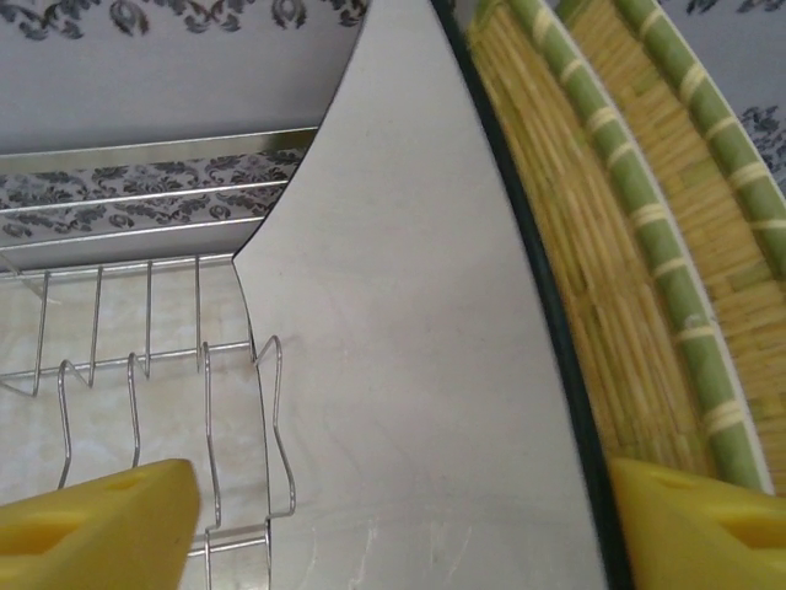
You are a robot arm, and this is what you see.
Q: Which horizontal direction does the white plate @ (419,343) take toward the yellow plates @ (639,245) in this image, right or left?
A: right
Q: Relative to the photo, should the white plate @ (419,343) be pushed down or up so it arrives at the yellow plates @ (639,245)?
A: up
